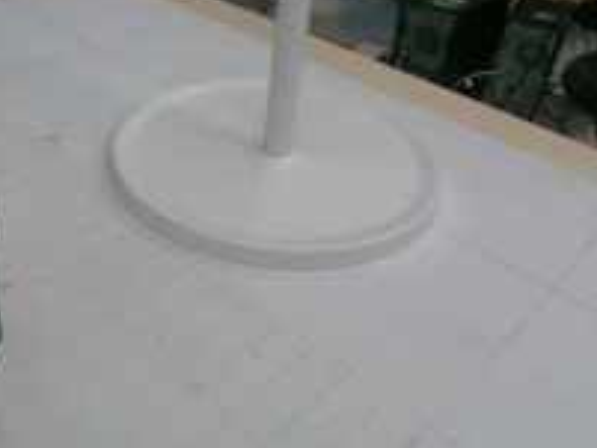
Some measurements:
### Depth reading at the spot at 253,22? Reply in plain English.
I'd estimate 25.4 inches.

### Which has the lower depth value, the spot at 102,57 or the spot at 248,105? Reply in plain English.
The spot at 248,105.

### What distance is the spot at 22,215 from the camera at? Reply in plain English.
13.6 inches from the camera.

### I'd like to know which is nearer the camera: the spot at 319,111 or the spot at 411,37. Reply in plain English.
The closer one is the spot at 319,111.

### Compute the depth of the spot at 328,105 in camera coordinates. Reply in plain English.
18.5 inches.

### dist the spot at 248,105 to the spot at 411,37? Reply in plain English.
Just about 58.9 inches.

